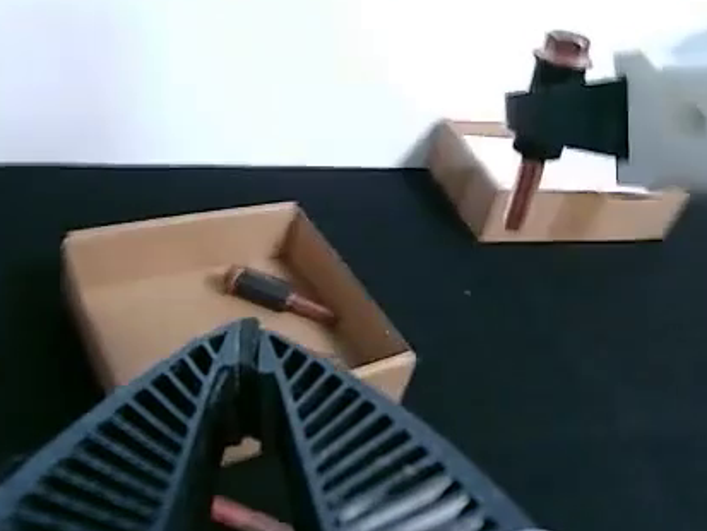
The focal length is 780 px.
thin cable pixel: no thin cable visible
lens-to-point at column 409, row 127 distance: 697 mm
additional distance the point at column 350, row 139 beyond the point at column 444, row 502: 589 mm
